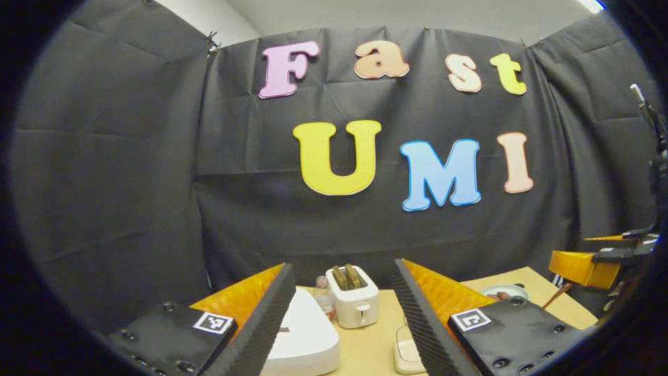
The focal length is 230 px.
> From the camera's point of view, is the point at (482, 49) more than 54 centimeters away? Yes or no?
yes
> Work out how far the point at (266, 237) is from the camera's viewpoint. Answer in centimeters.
roughly 91.4 centimeters
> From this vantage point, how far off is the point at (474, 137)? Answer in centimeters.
roughly 77.5 centimeters
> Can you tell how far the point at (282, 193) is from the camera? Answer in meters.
roughly 0.887 meters
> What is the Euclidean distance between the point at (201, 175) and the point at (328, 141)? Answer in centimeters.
roughly 62.6 centimeters
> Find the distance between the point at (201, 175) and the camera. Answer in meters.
roughly 0.918 meters
